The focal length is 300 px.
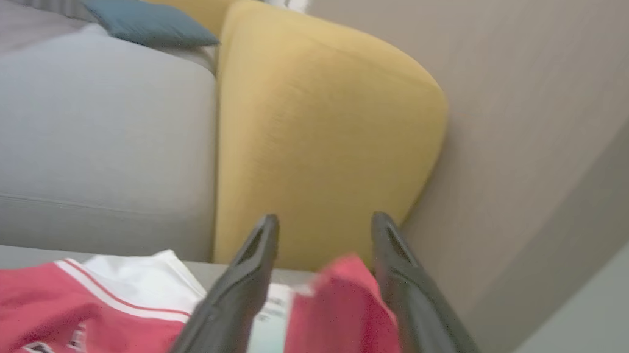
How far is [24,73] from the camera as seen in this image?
659mm

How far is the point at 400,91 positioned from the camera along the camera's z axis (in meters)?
0.422

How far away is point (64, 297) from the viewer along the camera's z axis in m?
0.246

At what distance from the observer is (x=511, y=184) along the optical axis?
1.310 ft

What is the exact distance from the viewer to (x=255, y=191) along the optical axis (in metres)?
0.445

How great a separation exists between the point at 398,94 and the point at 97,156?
0.490 meters

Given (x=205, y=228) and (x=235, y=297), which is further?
(x=205, y=228)

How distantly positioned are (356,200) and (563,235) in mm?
282

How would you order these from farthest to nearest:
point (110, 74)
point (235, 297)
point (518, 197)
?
point (110, 74) → point (518, 197) → point (235, 297)

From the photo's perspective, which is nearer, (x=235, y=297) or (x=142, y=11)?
(x=235, y=297)

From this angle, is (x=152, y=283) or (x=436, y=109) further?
(x=436, y=109)

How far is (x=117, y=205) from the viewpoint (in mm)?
455

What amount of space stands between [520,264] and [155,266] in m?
0.462

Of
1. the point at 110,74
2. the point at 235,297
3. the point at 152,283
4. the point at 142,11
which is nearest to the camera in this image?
the point at 235,297

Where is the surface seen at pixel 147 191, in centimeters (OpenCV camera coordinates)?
(-27.3, 2.5, 49.4)

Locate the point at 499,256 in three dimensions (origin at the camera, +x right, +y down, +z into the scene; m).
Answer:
(0.251, 0.109, 0.393)

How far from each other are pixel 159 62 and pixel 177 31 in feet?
1.220

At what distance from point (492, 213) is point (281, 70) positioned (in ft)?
1.160

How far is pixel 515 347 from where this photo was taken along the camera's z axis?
20.88 inches

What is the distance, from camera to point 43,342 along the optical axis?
20.9 centimetres

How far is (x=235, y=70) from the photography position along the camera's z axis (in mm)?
836

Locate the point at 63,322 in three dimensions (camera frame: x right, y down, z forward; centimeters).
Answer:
(-19.7, 11.4, 22.4)

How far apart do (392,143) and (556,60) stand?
0.227m
